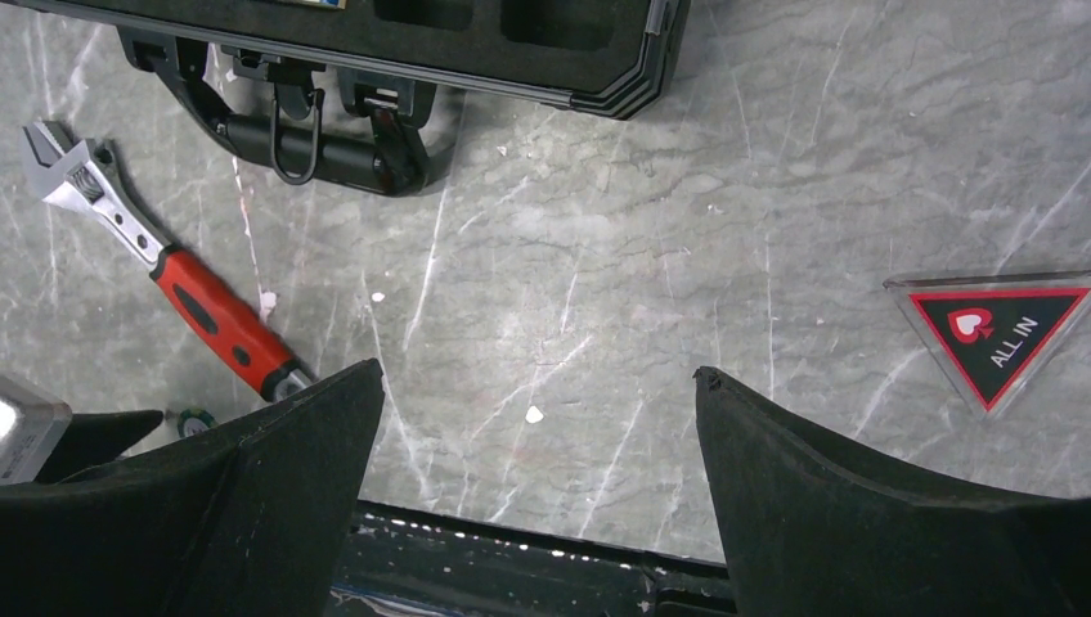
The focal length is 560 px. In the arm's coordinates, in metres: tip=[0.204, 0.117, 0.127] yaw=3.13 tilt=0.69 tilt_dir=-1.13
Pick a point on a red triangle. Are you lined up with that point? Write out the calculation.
Red triangle: at (1002, 329)
Where the gripper would land, going straight down: (632, 283)
Offset right in the image ≈ 0.142 m
Offset up in the image ≈ -0.006 m
Image right, in the arm's axes = (cos(yaw), sin(yaw)) = (cos(3.13), sin(3.13)) = (-1.000, 0.012)
Image up, in the arm's axes = (-sin(yaw), cos(yaw)) = (-0.012, -1.000)
Move = offset right × image right + offset up × image up = 0.142 × (-1.000, 0.012) + (-0.006) × (-0.012, -1.000) = (-0.142, 0.008) m
Goal = tip + move = (0.204, 0.117) + (-0.142, 0.008) = (0.062, 0.125) m
Distance to move = √((-0.142)² + 0.008²) = 0.142 m
Lined up (within 0.02 m)? 0.142 ≥ 0.02, so no
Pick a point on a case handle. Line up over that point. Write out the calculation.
Case handle: at (322, 143)
Where the gripper would land, going straight down: (632, 283)
Offset right in the image ≈ -0.146 m
Offset up in the image ≈ 0.063 m
Image right, in the arm's axes = (cos(yaw), sin(yaw)) = (cos(3.13), sin(3.13)) = (-1.000, 0.012)
Image up, in the arm's axes = (-sin(yaw), cos(yaw)) = (-0.012, -1.000)
Move = offset right × image right + offset up × image up = -0.146 × (-1.000, 0.012) + 0.063 × (-0.012, -1.000) = (0.145, -0.065) m
Goal = tip + move = (0.204, 0.117) + (0.145, -0.065) = (0.349, 0.052) m
Distance to move = √(0.145² + (-0.065)²) = 0.159 m
Lined up already (within 0.02 m)? 0.159 ≥ 0.02, so no
